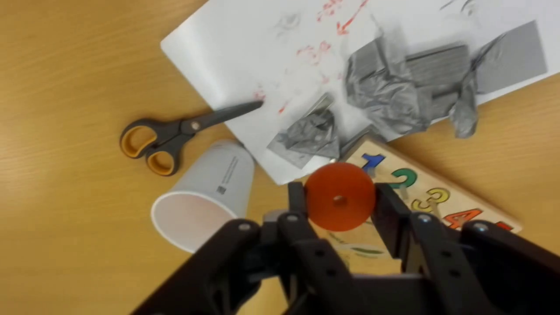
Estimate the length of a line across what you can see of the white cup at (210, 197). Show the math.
Real span ≈ 12.3 cm
Endpoints: (167, 240), (252, 157)
Span in the image = sqrt((252 - 167)^2 + (240 - 157)^2) = 119 px
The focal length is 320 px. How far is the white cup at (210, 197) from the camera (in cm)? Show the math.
Depth = focal length * real span / span in the image = 320 * 12.3 / 119 = 33.1 cm
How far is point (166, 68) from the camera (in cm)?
32.6
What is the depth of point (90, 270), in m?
0.617
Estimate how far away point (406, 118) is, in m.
0.290
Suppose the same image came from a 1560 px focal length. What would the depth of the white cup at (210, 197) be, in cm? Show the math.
Depth = focal length * real span / span in the image = 1560 * 12.3 / 119 = 161.2 cm
